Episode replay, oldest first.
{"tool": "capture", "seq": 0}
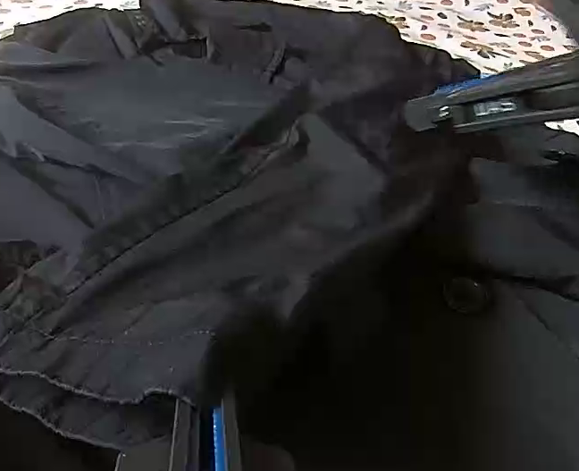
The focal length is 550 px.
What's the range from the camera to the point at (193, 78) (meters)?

0.428m

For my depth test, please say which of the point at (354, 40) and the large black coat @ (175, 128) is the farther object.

the point at (354, 40)

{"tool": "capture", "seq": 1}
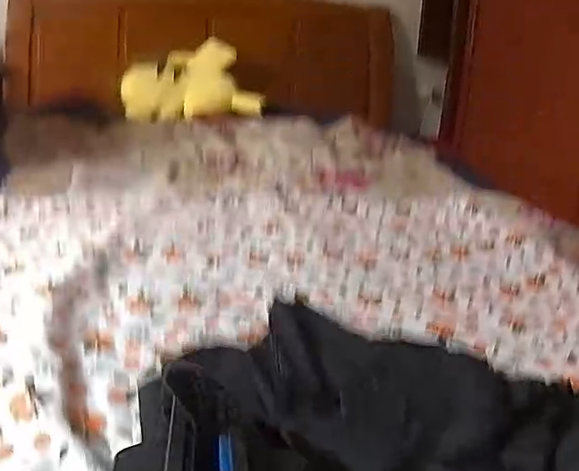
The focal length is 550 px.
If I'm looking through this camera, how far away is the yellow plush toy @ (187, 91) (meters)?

1.817m

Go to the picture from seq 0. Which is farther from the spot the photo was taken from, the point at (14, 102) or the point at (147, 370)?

the point at (14, 102)

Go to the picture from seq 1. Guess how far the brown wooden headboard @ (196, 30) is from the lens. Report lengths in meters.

1.964m

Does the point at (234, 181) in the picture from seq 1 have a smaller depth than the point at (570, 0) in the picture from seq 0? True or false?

false

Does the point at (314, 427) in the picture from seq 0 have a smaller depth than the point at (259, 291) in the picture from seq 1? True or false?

true

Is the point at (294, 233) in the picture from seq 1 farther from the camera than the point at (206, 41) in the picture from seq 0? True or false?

true

